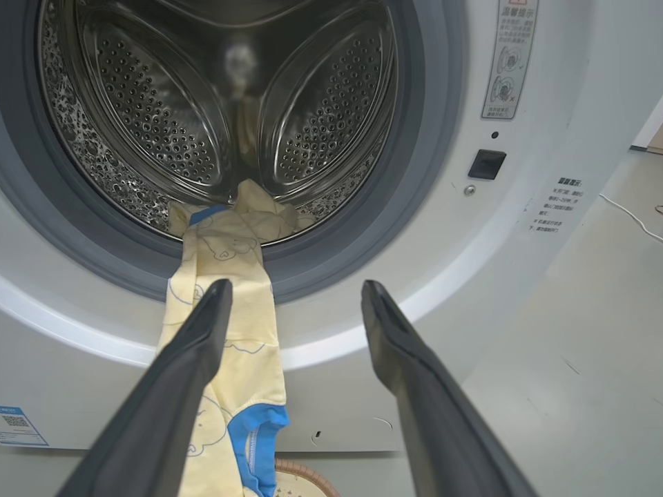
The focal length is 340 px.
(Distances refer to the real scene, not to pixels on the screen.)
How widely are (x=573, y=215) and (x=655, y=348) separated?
2.884 feet

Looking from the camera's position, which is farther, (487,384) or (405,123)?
(487,384)

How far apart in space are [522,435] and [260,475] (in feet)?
1.61

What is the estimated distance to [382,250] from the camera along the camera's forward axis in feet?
1.00

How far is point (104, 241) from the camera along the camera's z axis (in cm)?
26.6

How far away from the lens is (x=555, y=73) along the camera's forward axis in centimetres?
23.0

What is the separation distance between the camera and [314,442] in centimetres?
47.3

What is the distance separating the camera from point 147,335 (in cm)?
30.6

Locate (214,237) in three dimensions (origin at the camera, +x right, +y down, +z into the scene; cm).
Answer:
(-11.7, -1.1, 33.2)

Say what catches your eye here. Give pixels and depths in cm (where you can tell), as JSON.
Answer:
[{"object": "drum", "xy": [143, 138]}, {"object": "grey gasket", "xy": [426, 166], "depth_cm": 25.9}]

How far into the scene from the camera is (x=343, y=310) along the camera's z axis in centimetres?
33.7

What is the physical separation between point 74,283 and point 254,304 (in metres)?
0.15

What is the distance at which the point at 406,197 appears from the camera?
272 millimetres

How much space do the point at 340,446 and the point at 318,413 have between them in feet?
0.37

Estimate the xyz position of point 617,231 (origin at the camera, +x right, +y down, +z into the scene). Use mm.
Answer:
(1085, -65, 1377)

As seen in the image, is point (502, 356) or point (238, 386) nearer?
point (238, 386)

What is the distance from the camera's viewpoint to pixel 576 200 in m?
0.28

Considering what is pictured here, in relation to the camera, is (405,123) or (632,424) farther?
(632,424)
